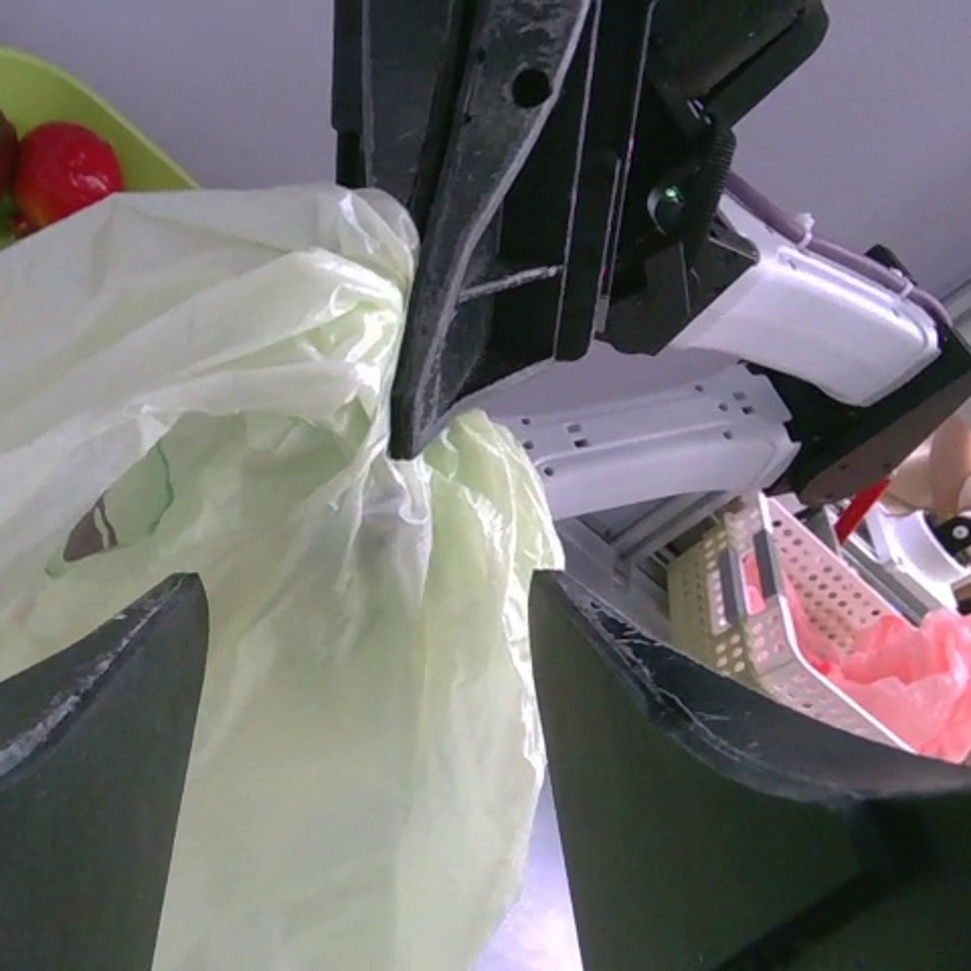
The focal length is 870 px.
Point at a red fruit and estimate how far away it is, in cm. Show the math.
Location: (67, 166)
Edge pixels: (13, 190), (110, 144)
Size in pixels = √((110 - 13)² + (190 - 144)²) = 107 px
True size ≈ 7.0 cm
Distance = focal length · true size / size in pixels = 870 · 7.0 / 107 = 56.9 cm
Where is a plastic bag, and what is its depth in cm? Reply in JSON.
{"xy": [949, 678], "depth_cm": 69.3}
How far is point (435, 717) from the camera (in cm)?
16.1
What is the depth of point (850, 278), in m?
0.405
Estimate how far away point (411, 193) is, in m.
0.172
